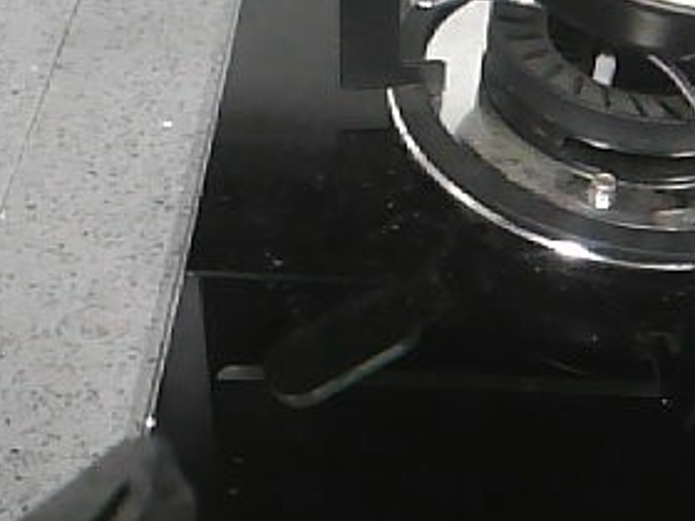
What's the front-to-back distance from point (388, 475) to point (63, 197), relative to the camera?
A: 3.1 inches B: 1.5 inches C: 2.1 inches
A: 3.1 inches
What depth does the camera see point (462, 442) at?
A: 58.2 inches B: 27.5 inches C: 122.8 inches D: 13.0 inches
D: 13.0 inches
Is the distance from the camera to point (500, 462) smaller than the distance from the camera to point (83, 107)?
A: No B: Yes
B: Yes
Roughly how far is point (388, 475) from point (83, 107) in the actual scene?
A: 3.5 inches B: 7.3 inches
B: 7.3 inches
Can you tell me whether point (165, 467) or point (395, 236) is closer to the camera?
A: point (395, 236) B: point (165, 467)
B: point (165, 467)
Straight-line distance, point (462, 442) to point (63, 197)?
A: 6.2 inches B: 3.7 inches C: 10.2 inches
A: 6.2 inches
